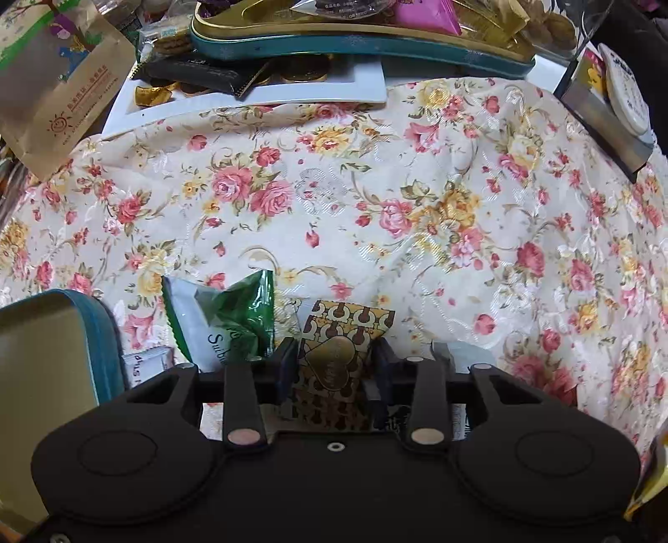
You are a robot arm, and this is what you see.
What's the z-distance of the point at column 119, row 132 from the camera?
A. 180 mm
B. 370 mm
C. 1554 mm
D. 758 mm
A
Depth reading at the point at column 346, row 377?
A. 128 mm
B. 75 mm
A
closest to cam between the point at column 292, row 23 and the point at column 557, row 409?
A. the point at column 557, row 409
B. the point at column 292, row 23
A
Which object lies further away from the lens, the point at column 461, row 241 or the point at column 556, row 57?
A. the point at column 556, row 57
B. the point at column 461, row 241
A
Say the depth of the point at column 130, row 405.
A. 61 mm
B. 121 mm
A
